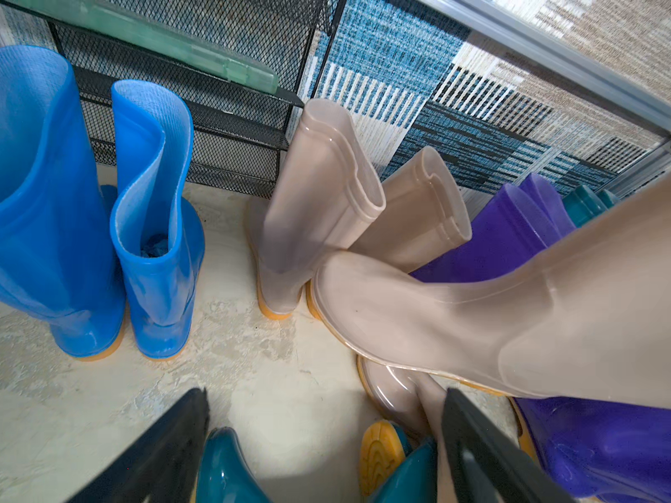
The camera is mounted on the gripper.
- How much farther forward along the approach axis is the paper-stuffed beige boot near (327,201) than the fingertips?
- 0.221 meters
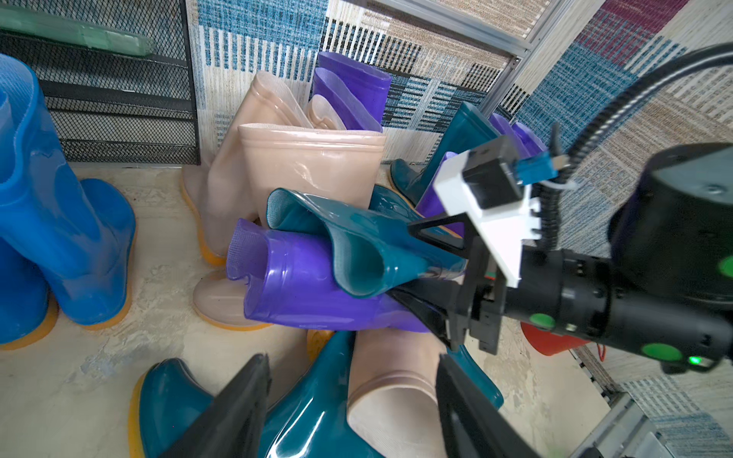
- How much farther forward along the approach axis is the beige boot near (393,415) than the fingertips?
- 0.110 meters
